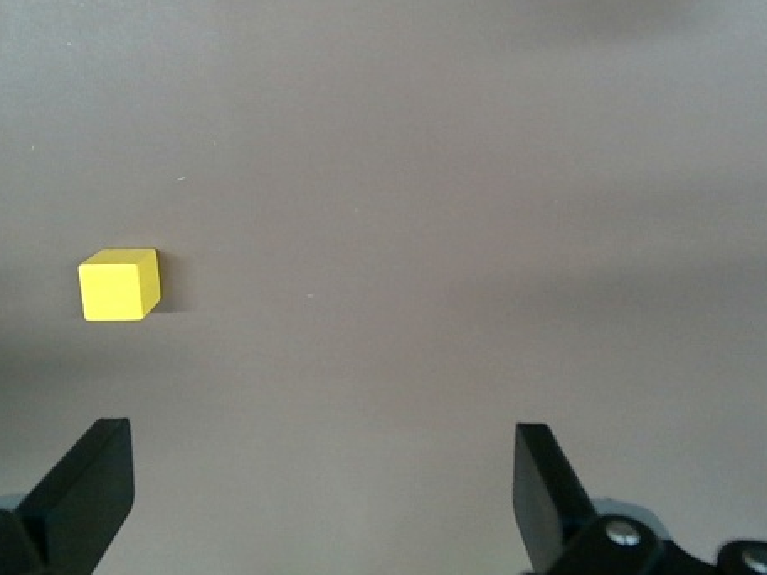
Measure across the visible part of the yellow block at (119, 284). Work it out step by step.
True span ≈ 6.1 cm
Endpoints: (81, 284), (158, 284)
Apparent span = 158 - 81 = 77 px
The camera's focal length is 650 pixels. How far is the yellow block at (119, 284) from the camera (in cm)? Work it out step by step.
Distance = focal length * true span / apparent span = 650 * 6.1 / 77 = 51.5 cm
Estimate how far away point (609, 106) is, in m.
0.547
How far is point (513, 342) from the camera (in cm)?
58.9
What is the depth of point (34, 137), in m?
0.556
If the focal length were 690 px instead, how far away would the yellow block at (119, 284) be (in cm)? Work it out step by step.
Distance = focal length * true span / apparent span = 690 * 6.1 / 77 = 54.7 cm
